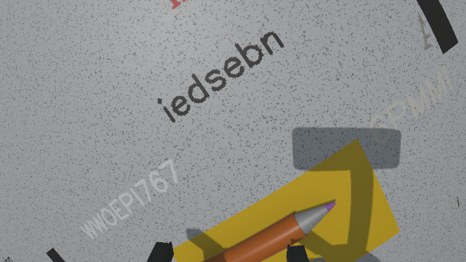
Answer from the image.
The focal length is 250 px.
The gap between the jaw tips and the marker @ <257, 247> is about 21 millimetres.
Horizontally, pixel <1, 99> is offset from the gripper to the left.
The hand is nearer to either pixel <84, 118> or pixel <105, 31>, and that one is pixel <84, 118>.
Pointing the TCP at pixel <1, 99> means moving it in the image up.
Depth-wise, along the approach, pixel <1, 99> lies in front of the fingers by 33 millimetres.
